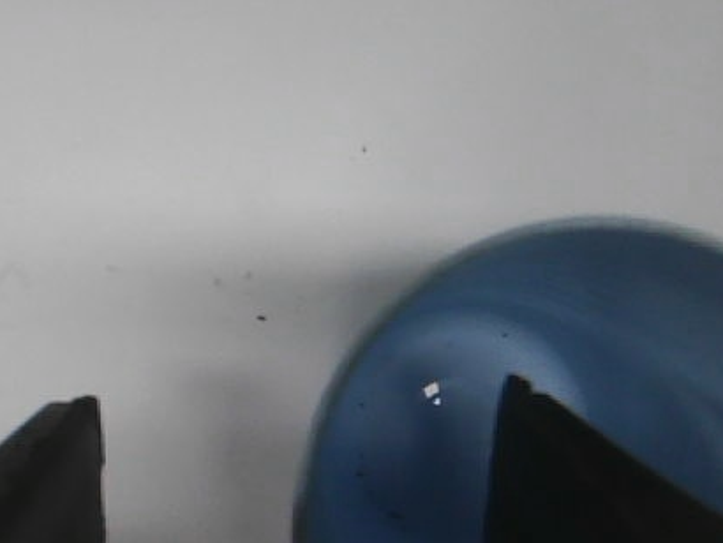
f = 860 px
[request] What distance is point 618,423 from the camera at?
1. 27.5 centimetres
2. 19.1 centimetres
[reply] 2
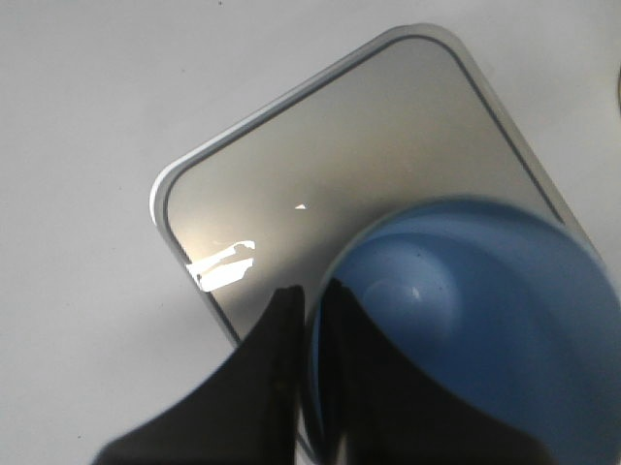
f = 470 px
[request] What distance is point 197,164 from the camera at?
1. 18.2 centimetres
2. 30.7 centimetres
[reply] 1
